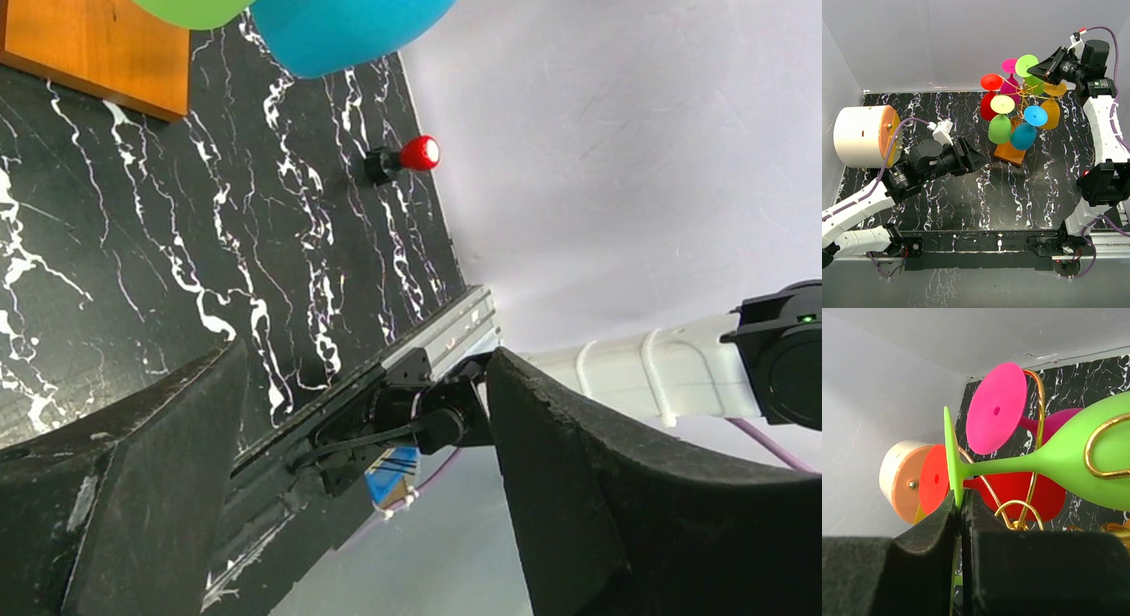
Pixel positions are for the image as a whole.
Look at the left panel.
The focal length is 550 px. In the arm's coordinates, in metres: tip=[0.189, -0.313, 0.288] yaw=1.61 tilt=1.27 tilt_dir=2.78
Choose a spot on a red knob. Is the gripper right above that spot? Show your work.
Red knob: pixel (416, 154)
Going straight down, the gripper lands at: (1, 375)
Error right in the picture ≈ 0.326 m
Error up in the picture ≈ 0.238 m
Picture right, in the arm's axes = (cos(yaw), sin(yaw)) = (cos(1.61), sin(1.61)) = (-0.039, 0.999)
Picture up, in the arm's axes = (-sin(yaw), cos(yaw)) = (-0.999, -0.039)
Move = error right × picture right + error up × picture up = 0.326 × (-0.039, 0.999) + 0.238 × (-0.999, -0.039) = (-0.250, 0.316) m
Goal = tip + move = (0.189, -0.313) + (-0.250, 0.316) = (-0.061, 0.003) m
Distance to move = √((-0.250)² + 0.316²) = 0.403 m
Lined up (within 0.02 m)? 0.403 ≥ 0.02, so no
